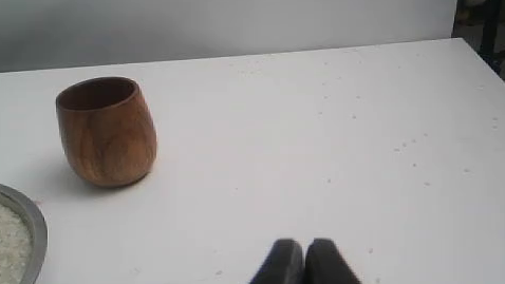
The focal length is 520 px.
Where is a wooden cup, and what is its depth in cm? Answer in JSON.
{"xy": [105, 132], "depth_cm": 41.1}
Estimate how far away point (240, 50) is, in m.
0.71
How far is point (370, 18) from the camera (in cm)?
69.3
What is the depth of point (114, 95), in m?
0.46
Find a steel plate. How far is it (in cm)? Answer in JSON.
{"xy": [25, 276], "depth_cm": 32.5}
